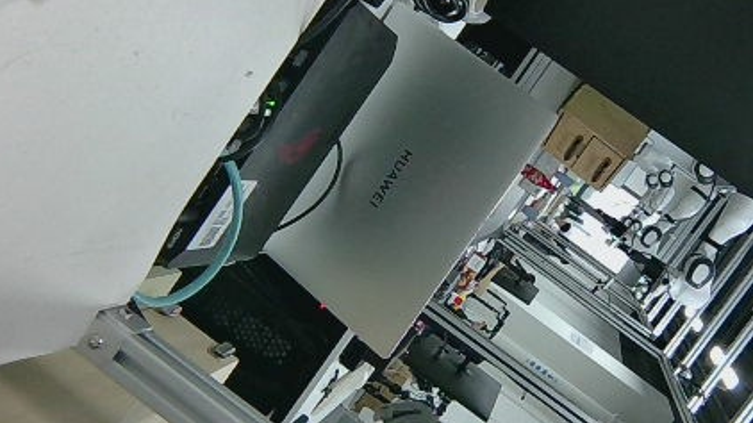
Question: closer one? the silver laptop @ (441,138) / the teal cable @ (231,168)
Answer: teal cable

